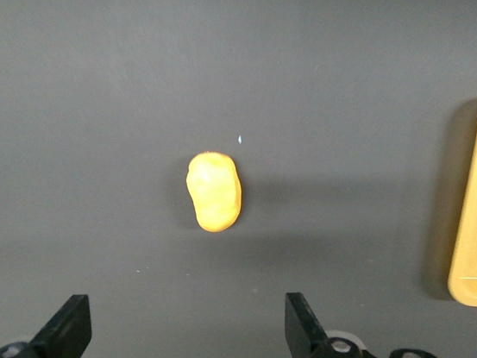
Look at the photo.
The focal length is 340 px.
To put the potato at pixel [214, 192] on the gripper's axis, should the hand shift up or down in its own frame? You'd move up.
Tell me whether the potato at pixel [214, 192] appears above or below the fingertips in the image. The potato at pixel [214, 192] appears above the fingertips in the image.
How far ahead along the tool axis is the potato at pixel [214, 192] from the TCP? Around 22 cm to go.
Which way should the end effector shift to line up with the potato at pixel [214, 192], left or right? Right!
